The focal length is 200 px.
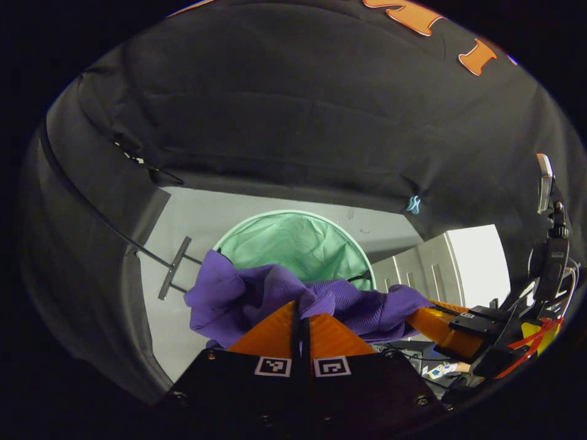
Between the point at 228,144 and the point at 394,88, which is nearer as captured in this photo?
the point at 394,88

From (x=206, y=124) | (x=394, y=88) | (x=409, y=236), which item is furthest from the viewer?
(x=409, y=236)

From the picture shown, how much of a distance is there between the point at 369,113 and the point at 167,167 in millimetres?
812

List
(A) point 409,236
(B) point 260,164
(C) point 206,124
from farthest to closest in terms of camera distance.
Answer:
(A) point 409,236
(B) point 260,164
(C) point 206,124

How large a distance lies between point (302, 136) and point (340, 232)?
39.7 cm

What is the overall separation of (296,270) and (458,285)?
1.516 ft

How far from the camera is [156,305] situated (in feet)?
1.812

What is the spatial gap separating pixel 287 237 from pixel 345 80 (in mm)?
507

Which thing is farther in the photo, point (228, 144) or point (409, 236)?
point (409, 236)

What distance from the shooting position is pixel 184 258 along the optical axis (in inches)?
27.49

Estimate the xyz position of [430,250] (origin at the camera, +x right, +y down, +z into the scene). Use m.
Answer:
(0.362, 0.091, 0.423)

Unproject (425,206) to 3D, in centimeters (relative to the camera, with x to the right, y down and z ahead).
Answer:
(82.6, -10.2, 102.7)

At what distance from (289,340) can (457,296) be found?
0.487 m

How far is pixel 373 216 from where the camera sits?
1029mm

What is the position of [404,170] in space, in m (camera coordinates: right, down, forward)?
(0.499, -0.260, 0.758)

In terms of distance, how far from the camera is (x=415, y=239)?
41.11 inches

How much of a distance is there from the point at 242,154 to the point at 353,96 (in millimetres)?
450

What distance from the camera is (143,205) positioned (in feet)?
2.211

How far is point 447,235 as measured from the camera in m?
0.373

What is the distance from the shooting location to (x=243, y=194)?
2.945ft

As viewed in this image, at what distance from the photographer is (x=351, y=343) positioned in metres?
0.083

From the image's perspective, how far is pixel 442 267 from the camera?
38.2cm

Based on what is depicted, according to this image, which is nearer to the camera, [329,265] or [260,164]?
[329,265]
